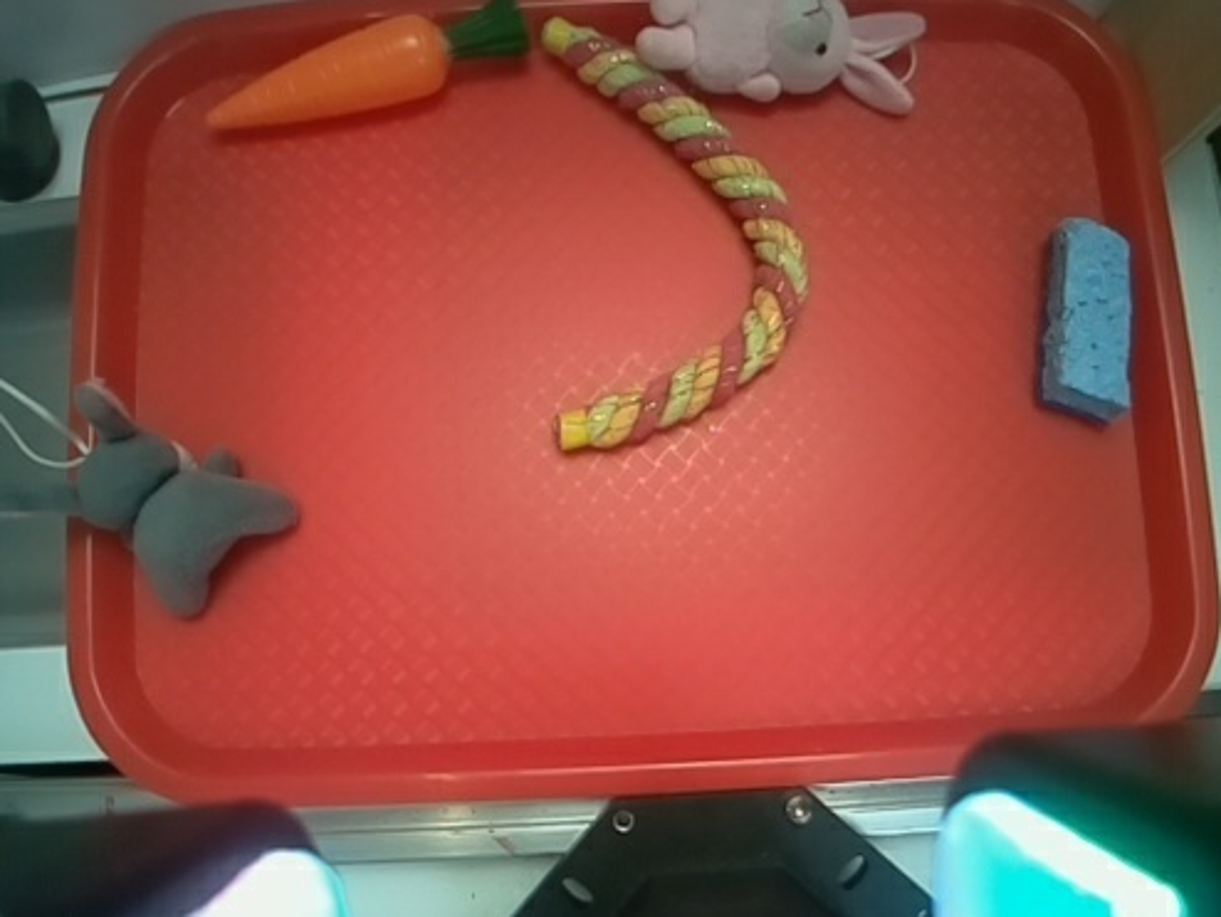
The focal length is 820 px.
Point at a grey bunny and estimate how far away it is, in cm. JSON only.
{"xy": [161, 505], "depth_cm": 26.9}
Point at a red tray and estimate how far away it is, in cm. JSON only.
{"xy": [646, 680], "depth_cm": 29.1}
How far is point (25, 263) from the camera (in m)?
0.309
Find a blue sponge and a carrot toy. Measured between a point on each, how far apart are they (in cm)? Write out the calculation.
Blue sponge: pixel (1088, 320), depth ≈ 29.3 cm
Carrot toy: pixel (347, 70), depth ≈ 28.8 cm
Gap across the image ≈ 28.8 cm
Depth gap = 29.3 - 28.8 = 0.5 cm
Distance = √(gap across the image² + depth gap²) = √(28.8² + 0.5²) = 28.8 cm
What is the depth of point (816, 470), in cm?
29.9
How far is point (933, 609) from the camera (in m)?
0.296
